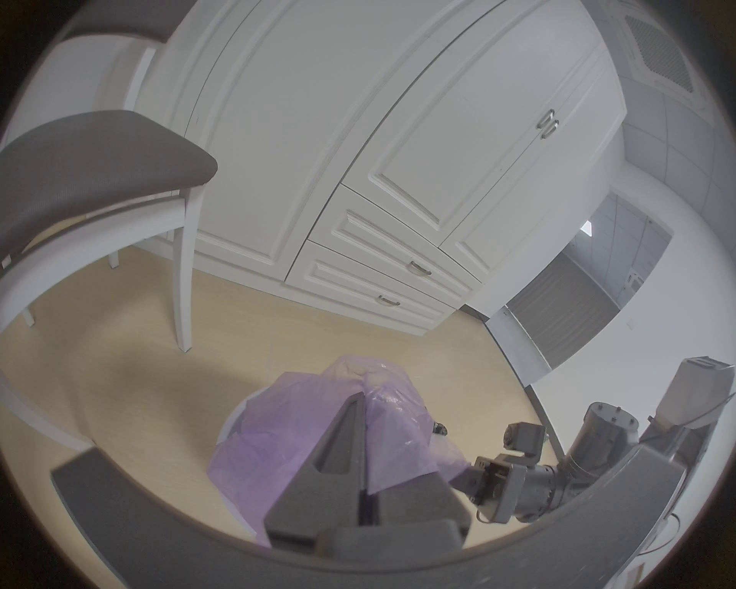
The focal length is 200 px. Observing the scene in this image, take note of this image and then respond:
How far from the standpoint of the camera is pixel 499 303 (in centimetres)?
214.2

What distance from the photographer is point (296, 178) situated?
42.4 cm

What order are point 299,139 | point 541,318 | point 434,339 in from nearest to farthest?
point 299,139 → point 434,339 → point 541,318

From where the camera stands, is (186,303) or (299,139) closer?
(186,303)

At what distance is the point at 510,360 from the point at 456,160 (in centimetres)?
241.1

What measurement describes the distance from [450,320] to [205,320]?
5.403ft

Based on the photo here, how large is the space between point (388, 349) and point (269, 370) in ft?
1.690

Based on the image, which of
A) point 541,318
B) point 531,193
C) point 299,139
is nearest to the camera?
point 299,139

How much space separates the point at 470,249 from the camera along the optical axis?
703mm

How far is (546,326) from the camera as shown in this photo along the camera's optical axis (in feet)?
16.395

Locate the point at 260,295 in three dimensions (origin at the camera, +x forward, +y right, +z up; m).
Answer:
(0.635, -0.371, 0.002)

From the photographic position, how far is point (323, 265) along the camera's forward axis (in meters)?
0.620

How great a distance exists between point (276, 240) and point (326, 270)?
0.601 feet

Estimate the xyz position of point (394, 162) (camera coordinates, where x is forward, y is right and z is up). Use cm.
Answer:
(44.2, 6.8, 33.7)

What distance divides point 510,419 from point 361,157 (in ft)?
5.552

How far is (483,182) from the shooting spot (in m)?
0.517

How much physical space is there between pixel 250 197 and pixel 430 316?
2.887ft

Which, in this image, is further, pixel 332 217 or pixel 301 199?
pixel 332 217

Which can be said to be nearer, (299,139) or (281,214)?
(299,139)

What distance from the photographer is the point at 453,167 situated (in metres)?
0.473

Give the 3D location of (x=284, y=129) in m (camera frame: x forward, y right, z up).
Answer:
(0.336, -0.182, 0.365)

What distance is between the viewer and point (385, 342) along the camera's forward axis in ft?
2.892

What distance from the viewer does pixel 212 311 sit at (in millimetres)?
484
